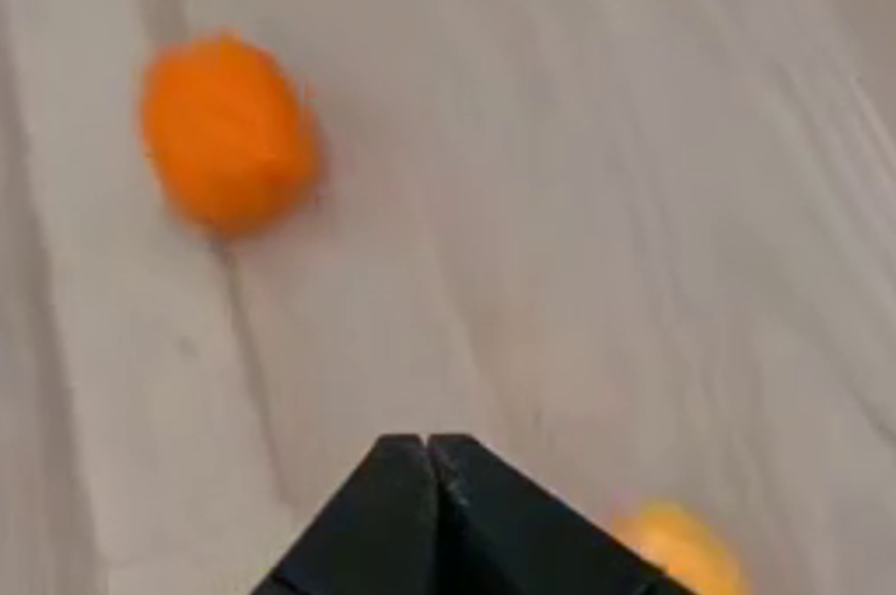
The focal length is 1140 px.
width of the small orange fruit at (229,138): 0.034 m
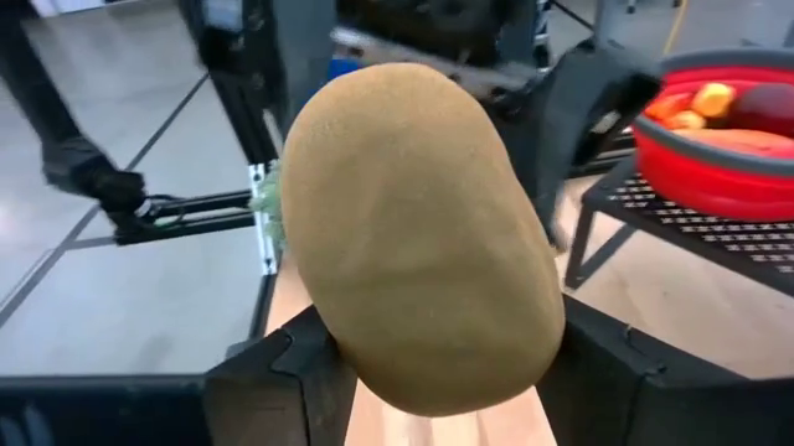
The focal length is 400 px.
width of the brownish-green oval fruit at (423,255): 0.042 m
